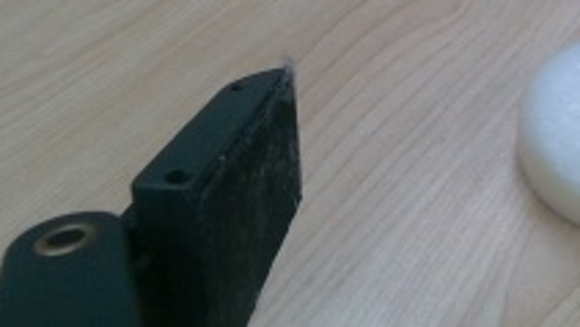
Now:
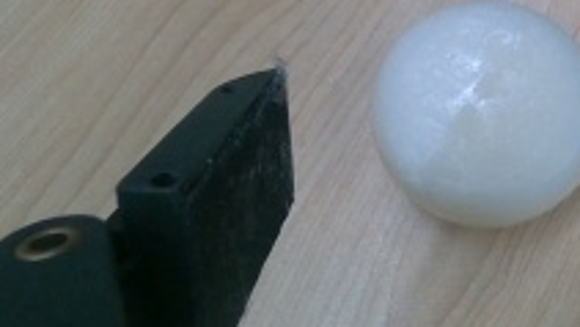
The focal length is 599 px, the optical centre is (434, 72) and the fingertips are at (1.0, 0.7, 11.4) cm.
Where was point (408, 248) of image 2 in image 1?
[529, 240]
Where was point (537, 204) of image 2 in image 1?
out of view
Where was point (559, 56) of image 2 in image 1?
out of view
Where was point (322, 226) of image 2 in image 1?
[455, 212]
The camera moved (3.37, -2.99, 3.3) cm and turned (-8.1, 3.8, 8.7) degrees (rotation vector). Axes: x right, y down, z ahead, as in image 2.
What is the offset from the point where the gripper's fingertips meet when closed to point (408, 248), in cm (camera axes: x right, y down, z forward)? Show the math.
Match in image 1: (529, 240)
Lens distortion: small
With the camera's turn undone = (529, 240) rotated by (8.1, -3.8, -8.7) degrees = (504, 138)
Disparity in y = 138 - 248 = -110 px
Pixels from centre = 138 - 72 = 66 px
Depth = (focal length * move down - pixels from centre * move ahead) / disparity = (599 * (-2.99) - 66 * 3.3) / (-110) = (-1791.01 - 217.8) / (-110) = -2008.81 / (-110) = 18.3 cm
Right of the camera = (x - centre x) * depth / focal length = (408 - 434) * 18.3 / 599 = -0.8 cm
Down from the camera = (y - centre y) * depth / focal length = (248 - 72) * 18.3 / 599 = 5.4 cm
From the fingertips = (right, down, depth) - fingertips = (-0.8, 5.4, 18.3) - (1.0, 0.7, 11.4) = (-1.8, 4.7, 6.9) cm
Between the fingers? no
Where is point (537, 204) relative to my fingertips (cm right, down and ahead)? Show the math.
Match in image 1: out of view, so can't triangulate
Depth by eye ~ 16.0 cm
Right of the camera = (x - centre x) * depth / focal length = (537 - 434) * 16.0 / 599 = 2.8 cm
Down from the camera = (y - centre y) * depth / focal length = (204 - 72) * 16.0 / 599 = 3.5 cm
From the fingertips = (right, down, depth) - fingertips = (2.8, 3.5, 16.0) - (1.0, 0.7, 11.4) = (1.8, 2.8, 4.6) cm
Between the fingers? no
